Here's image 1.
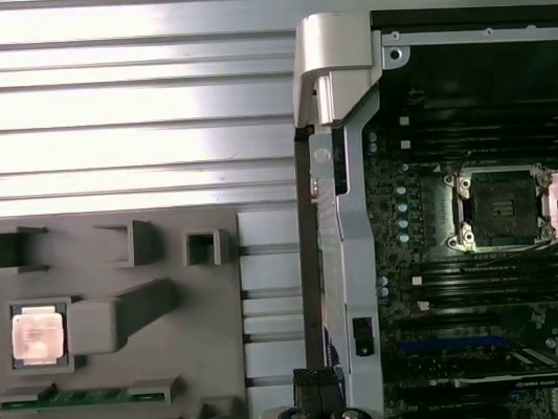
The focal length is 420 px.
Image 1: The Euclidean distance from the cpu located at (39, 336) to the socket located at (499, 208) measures 41.4 centimetres.
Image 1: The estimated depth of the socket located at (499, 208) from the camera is 35.7 centimetres.
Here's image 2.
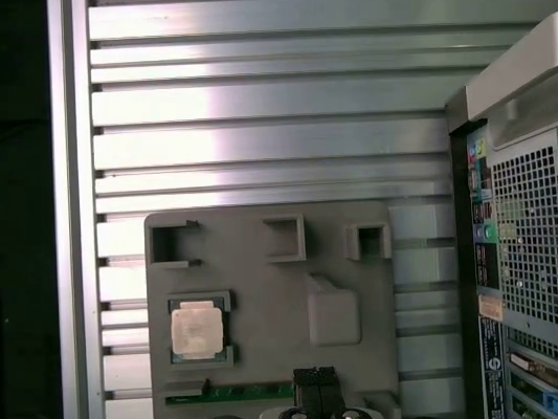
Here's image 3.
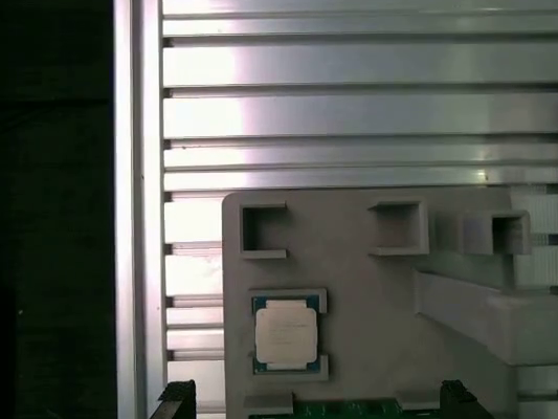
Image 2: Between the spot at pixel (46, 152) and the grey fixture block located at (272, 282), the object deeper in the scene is the spot at pixel (46, 152).
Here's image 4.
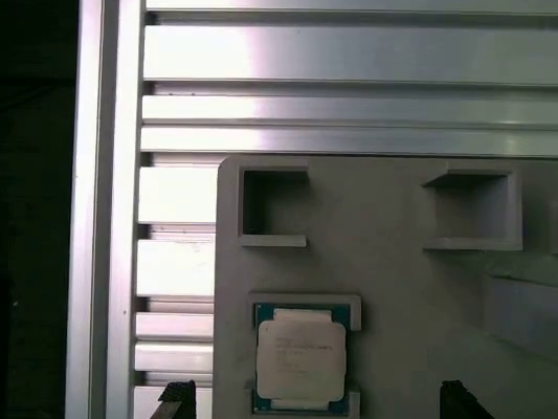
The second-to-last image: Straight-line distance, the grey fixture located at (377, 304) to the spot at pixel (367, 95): 15.9 centimetres.
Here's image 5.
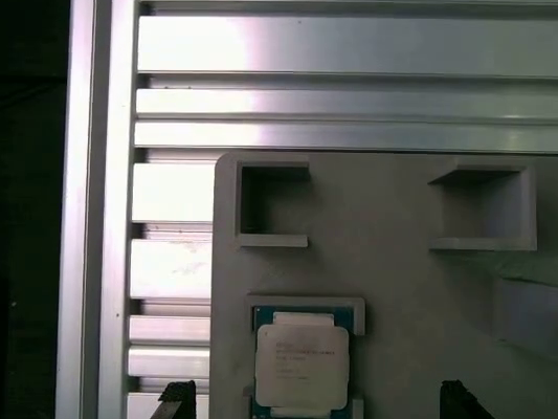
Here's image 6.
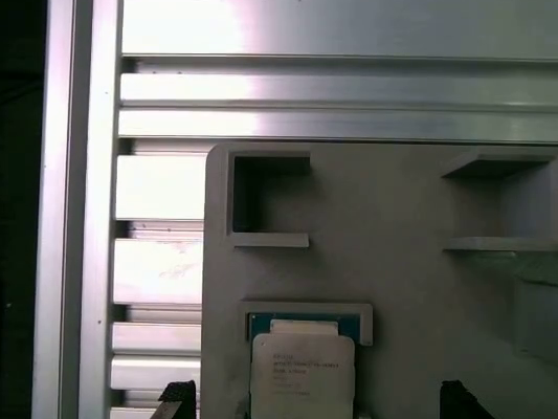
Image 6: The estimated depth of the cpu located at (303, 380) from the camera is 16.9 centimetres.
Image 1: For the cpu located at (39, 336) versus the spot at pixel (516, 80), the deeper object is the cpu located at (39, 336).
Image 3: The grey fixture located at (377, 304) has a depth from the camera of 30.5 centimetres.
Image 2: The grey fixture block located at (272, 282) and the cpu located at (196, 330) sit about 7.7 centimetres from each other.
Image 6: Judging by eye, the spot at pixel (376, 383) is 18.3 centimetres from the camera.
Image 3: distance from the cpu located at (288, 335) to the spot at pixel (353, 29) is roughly 23.7 centimetres
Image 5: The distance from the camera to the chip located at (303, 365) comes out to 18.8 centimetres.
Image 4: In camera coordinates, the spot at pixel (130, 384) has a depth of 22.5 centimetres.
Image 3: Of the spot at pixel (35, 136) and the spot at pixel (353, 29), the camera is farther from the spot at pixel (35, 136).
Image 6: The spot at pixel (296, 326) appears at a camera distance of 17.2 centimetres.
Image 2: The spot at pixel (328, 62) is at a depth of 38.7 centimetres.
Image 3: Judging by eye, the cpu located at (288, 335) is 28.9 centimetres from the camera.
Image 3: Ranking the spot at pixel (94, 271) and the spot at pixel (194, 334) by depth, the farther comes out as the spot at pixel (94, 271).
